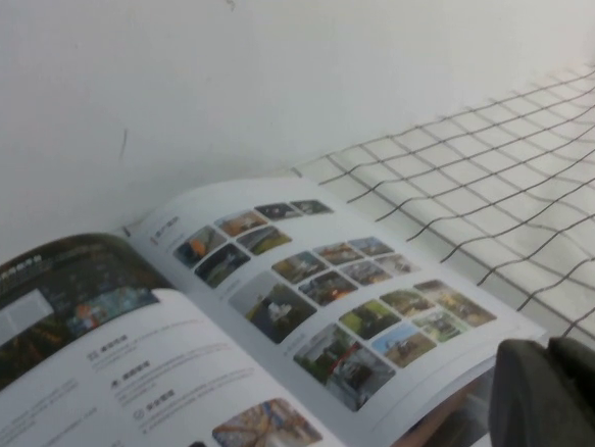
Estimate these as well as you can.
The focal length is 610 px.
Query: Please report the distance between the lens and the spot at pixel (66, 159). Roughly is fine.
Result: Approx. 52 cm.
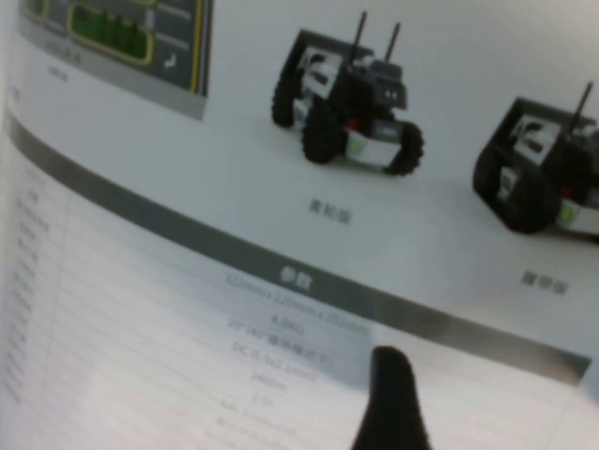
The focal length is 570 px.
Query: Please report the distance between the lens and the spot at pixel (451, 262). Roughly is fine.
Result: Approx. 13 cm.
